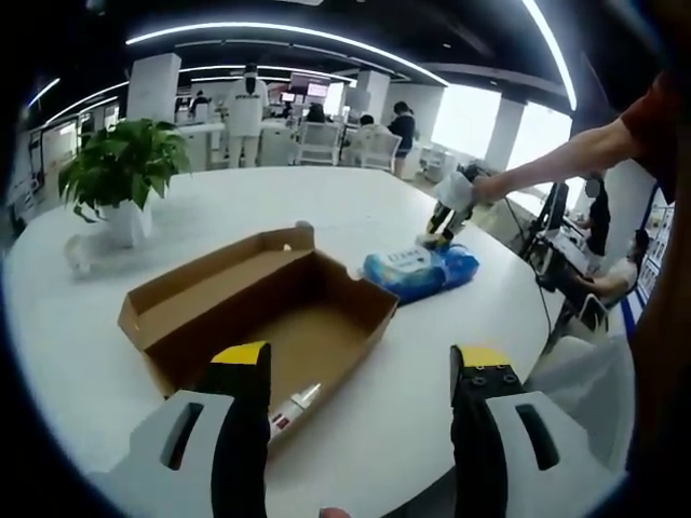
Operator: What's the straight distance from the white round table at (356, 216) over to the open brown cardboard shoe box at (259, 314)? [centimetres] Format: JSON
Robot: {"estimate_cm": 46.7}
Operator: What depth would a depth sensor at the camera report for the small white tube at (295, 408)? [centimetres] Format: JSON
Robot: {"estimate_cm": 20.0}
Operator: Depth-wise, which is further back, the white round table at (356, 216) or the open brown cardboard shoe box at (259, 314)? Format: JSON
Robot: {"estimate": "white round table"}
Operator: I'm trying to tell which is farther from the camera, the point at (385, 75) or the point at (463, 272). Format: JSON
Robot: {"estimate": "point at (385, 75)"}
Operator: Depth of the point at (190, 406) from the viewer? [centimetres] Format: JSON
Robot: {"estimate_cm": 4.7}
